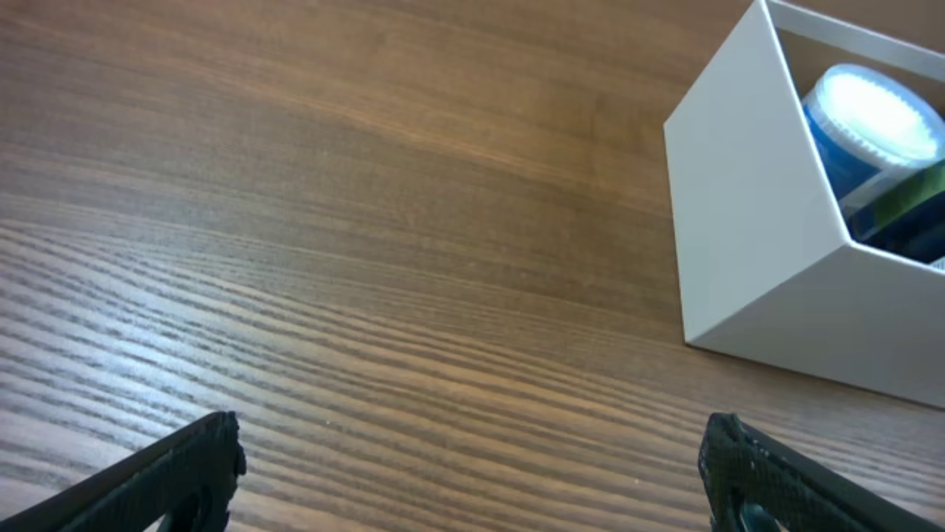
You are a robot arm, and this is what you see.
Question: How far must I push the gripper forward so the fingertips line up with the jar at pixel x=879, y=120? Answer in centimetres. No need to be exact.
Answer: Projected onto the approach axis, the distance from the fingertips to the jar at pixel x=879, y=120 comes to 21 cm.

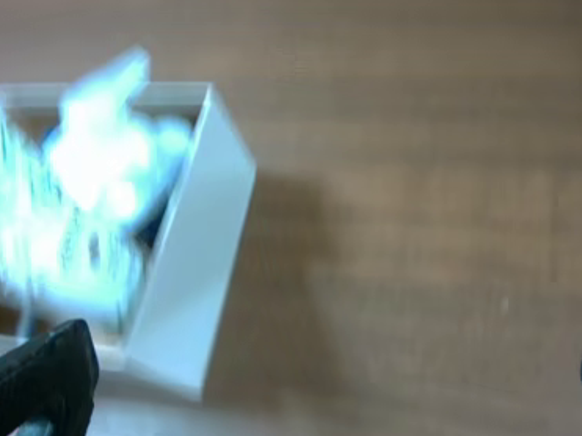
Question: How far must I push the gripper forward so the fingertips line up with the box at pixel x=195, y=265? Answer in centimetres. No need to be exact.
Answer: Projected onto the approach axis, the distance from the fingertips to the box at pixel x=195, y=265 comes to 21 cm.

